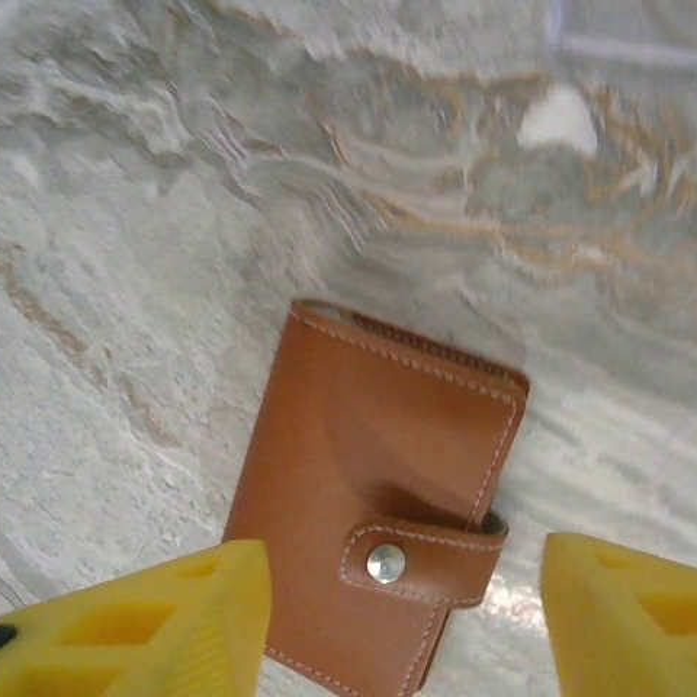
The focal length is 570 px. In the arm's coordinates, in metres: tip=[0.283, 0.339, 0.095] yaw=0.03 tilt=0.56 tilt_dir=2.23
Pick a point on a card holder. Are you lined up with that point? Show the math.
Card holder: at (369, 465)
Where the gripper would land: (482, 485)
Error right in the picture ~ -0.030 m
Error up in the picture ~ 0.005 m
Picture right, in the arm's axes = (cos(yaw), sin(yaw)) = (cos(0.03), sin(0.03)) = (1.000, 0.030)
Picture up, in the arm's axes = (-sin(yaw), cos(yaw)) = (-0.030, 1.000)
Move = error right * picture right + error up * picture up = -0.030 * (1.000, 0.030) + 0.005 * (-0.030, 1.000) = (-0.030, 0.004) m
New position = tip + move = (0.283, 0.339) + (-0.030, 0.004) = (0.253, 0.343) m
Length of the move = sqrt((-0.030)**2 + 0.004**2) = 0.030 m
Lined up (within 0.02 m)? 0.030 >= 0.02, so no
